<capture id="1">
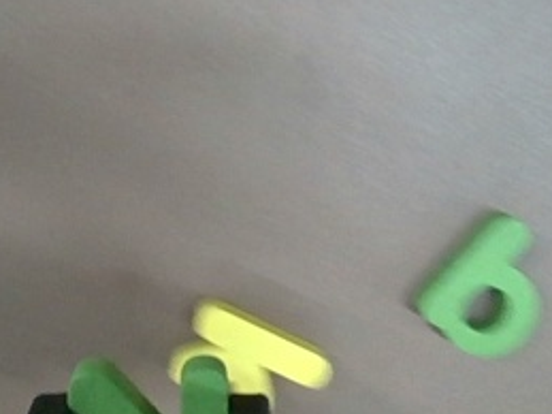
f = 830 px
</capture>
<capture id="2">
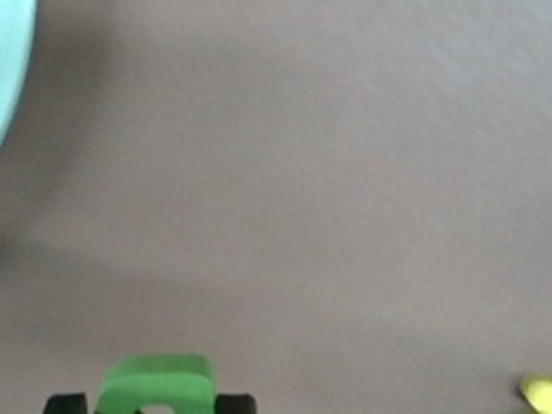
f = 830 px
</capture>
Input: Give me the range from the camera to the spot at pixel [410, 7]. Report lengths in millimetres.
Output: about 232 millimetres
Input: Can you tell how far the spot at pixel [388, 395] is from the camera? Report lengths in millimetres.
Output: about 255 millimetres
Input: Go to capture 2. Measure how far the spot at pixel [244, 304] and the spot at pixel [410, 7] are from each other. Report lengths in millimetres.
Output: about 98 millimetres
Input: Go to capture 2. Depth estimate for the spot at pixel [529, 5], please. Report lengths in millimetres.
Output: about 233 millimetres
